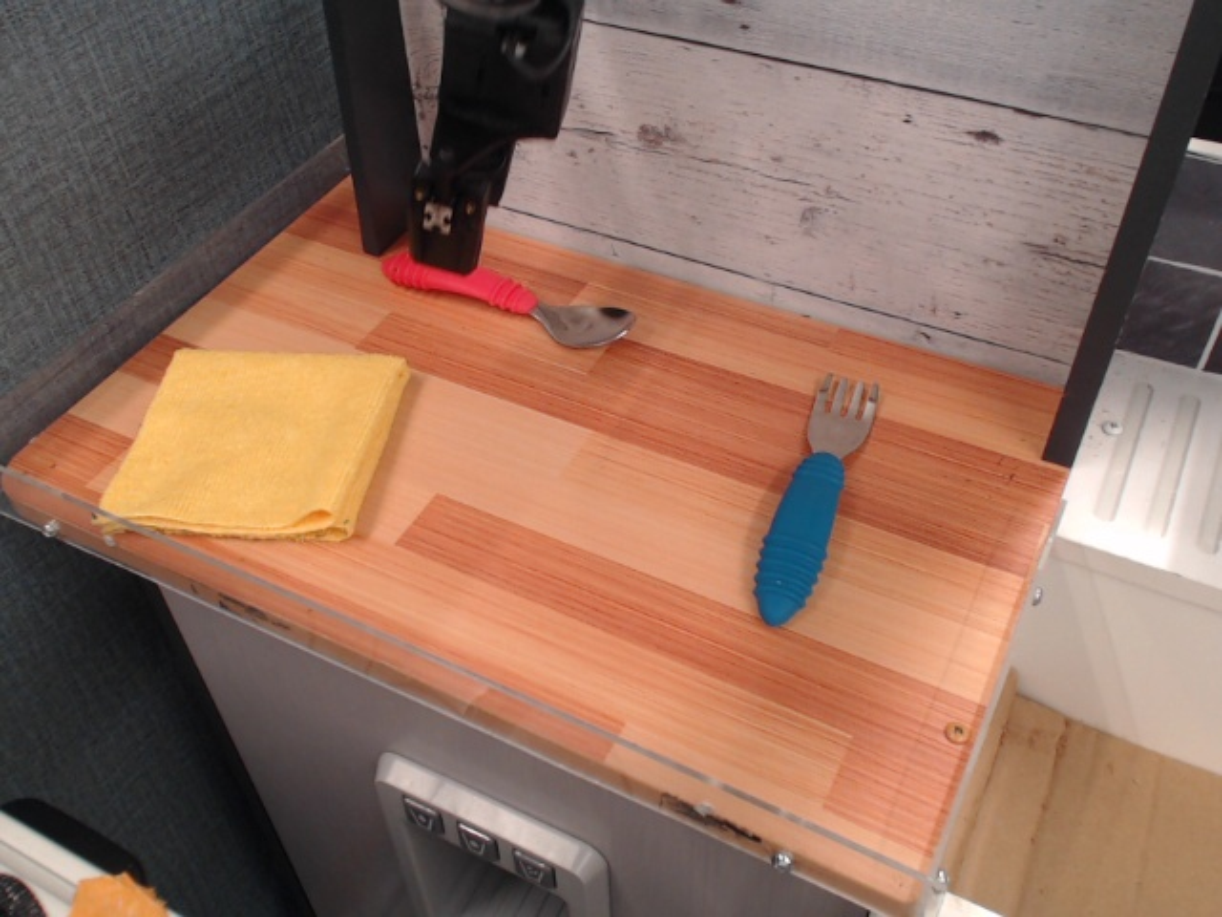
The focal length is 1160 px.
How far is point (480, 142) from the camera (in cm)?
43.2
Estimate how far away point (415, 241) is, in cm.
46.2
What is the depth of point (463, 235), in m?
0.46
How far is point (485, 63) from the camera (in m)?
0.43
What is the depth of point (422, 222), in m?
0.45
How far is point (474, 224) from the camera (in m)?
0.45
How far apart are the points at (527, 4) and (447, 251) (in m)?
0.10
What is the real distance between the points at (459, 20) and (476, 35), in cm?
0.8
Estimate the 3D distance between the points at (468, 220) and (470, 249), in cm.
1.5
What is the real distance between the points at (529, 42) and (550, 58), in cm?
0.9
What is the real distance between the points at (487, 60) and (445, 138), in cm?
3.2
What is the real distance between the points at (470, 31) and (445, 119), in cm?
3.4
